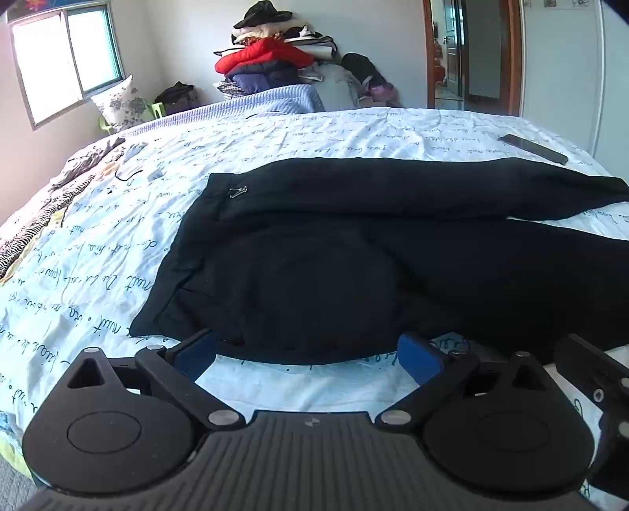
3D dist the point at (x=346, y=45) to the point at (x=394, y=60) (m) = 0.43
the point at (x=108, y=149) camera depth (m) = 1.03
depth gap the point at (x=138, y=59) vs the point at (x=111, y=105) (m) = 0.27
